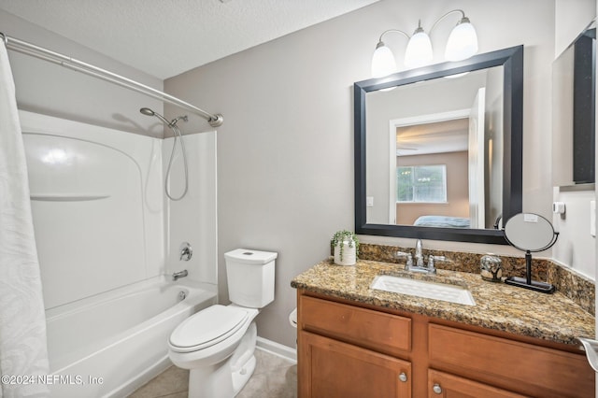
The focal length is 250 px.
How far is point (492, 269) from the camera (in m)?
1.167
